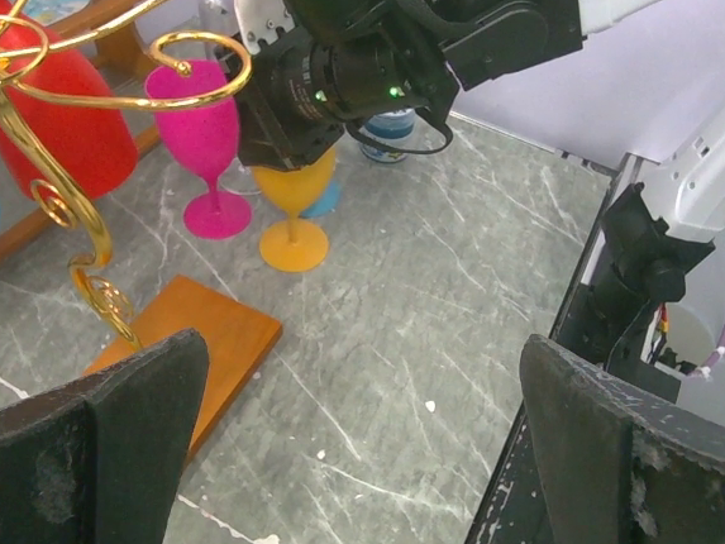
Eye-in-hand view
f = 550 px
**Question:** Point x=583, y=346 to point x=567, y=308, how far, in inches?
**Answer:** approximately 2.1 inches

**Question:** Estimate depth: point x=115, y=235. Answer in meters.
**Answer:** approximately 0.592 meters

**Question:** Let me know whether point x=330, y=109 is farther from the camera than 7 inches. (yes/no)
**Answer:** yes

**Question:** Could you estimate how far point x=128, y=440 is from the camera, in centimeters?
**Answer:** approximately 10.5 centimeters

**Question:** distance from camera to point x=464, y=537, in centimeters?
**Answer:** approximately 42.0 centimeters

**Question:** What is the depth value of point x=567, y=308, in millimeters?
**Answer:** approximately 568 millimeters

